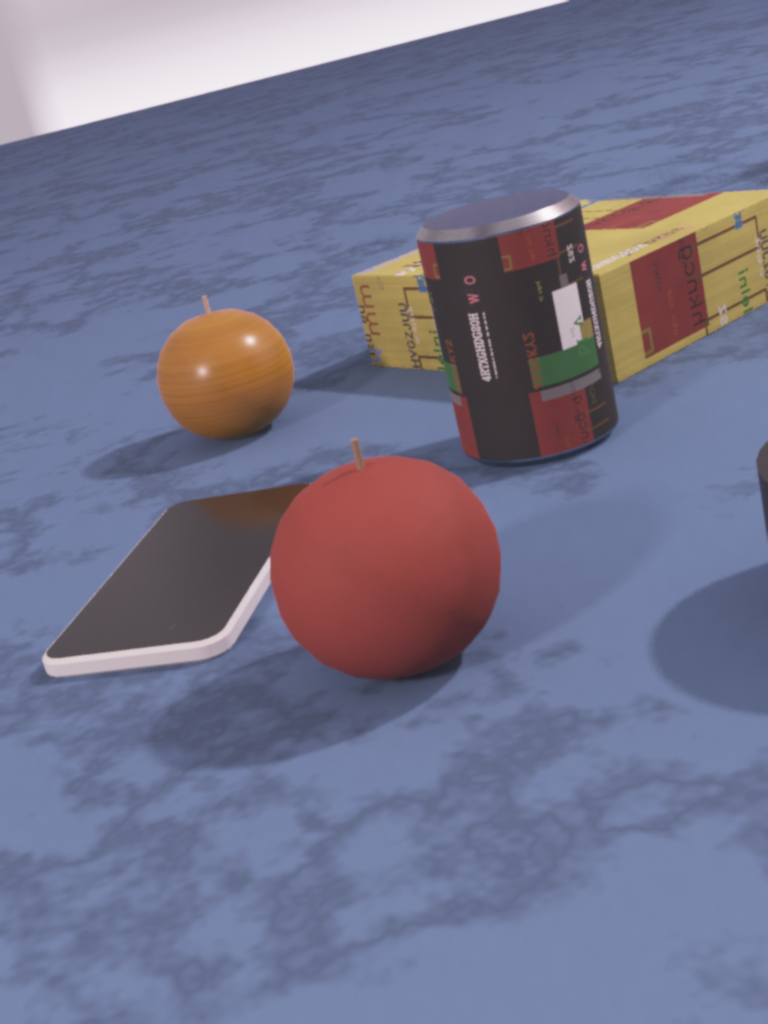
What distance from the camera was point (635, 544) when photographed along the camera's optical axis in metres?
0.523

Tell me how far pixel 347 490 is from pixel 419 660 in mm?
58

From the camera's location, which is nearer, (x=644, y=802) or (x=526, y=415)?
(x=644, y=802)

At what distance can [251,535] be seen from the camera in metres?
0.603

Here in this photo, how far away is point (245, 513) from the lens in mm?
631

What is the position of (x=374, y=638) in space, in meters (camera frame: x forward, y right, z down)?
(0.433, -0.003, 0.039)

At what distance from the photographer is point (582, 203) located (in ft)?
2.890

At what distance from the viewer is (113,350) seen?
108.1cm

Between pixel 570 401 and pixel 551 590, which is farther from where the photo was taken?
pixel 570 401

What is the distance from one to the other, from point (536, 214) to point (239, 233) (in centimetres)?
96.4

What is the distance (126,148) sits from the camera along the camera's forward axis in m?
3.163

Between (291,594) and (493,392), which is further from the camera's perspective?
(493,392)

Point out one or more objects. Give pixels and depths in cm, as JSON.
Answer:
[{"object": "phone", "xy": [178, 588], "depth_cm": 56.5}]

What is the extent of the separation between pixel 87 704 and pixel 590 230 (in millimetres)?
434

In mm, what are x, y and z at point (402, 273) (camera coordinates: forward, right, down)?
(805, 11, -137)

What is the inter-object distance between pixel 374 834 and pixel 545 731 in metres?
0.063

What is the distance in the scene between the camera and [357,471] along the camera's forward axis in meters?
0.451

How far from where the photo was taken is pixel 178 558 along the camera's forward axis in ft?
1.958
